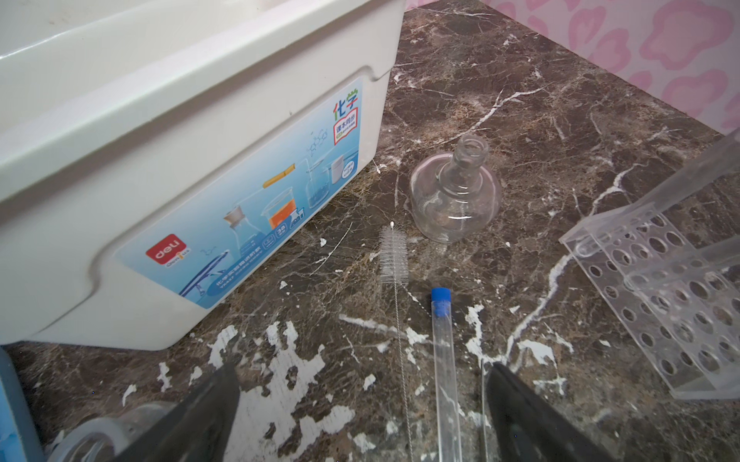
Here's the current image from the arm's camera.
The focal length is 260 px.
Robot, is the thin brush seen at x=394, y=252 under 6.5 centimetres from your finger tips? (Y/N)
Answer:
N
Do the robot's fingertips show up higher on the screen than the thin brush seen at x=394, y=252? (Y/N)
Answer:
N
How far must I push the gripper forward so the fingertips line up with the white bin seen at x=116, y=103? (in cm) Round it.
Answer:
3
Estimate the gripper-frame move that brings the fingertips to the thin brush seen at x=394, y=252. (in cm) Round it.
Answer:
right 3; down 4; forward 15
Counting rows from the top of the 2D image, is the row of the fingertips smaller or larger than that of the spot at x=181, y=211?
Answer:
larger
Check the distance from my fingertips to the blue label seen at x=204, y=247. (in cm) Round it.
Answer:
12
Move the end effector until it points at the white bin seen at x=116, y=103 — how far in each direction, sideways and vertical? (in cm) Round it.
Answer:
left 8; up 8
